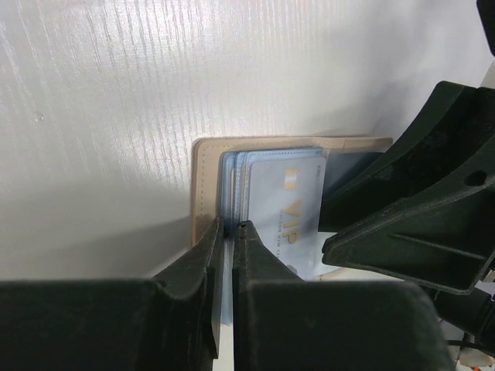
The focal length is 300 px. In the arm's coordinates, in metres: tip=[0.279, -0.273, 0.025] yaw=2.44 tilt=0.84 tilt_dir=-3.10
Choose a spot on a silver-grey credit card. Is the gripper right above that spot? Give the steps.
Silver-grey credit card: at (286, 187)
Spot straight below the gripper: (224, 220)
Offset right in the image ≈ 0.031 m
Offset up in the image ≈ 0.014 m
Image right, in the arm's axes = (cos(yaw), sin(yaw)) = (cos(2.44), sin(2.44)) = (-0.764, 0.645)
Image up, in the arm's axes = (-sin(yaw), cos(yaw)) = (-0.645, -0.764)
Move = offset right × image right + offset up × image up = 0.031 × (-0.764, 0.645) + 0.014 × (-0.645, -0.764) = (-0.033, 0.009) m
New position = tip + move = (0.279, -0.273) + (-0.033, 0.009) = (0.246, -0.264) m
Length of the move = √((-0.033)² + 0.009²) = 0.034 m
Lined up (within 0.02 m)? 0.034 ≥ 0.02, so no
